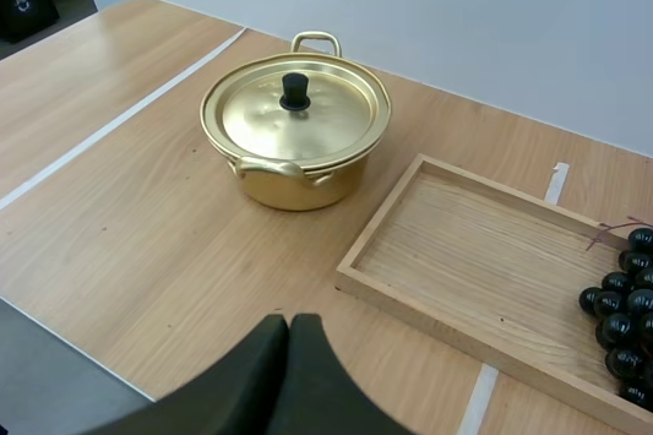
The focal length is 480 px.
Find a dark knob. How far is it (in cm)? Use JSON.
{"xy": [294, 98], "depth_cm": 41.1}
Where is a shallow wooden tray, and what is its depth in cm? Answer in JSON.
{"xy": [482, 264], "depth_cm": 39.4}
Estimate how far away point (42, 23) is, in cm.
201.7
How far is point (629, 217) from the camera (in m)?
0.445
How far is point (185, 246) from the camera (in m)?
0.409
